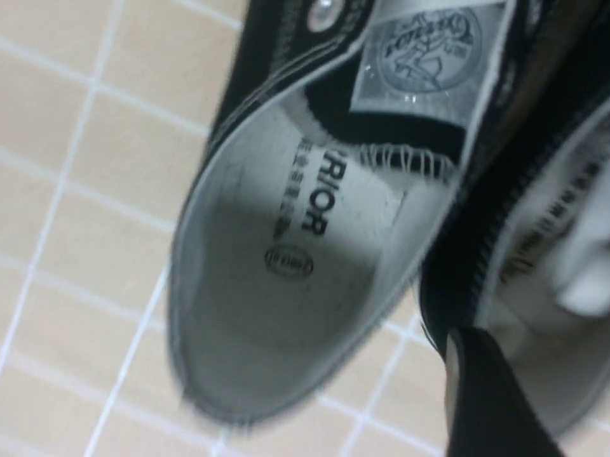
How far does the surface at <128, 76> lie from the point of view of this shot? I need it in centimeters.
21.1

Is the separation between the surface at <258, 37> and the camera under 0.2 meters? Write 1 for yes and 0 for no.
1

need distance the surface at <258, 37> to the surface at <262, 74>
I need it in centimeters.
1.0

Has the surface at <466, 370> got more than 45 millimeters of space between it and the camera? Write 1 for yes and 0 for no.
1

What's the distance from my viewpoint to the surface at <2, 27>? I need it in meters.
0.219

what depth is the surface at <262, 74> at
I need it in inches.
5.2

